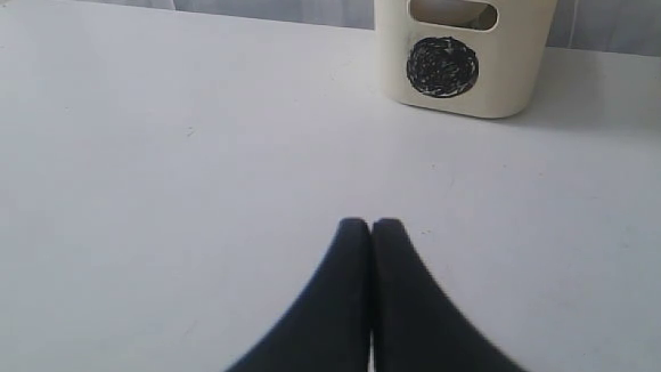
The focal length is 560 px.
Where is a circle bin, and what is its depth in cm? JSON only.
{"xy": [470, 32], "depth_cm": 55.0}
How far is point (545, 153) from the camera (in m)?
0.54
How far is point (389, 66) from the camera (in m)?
0.61
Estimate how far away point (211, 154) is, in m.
0.52
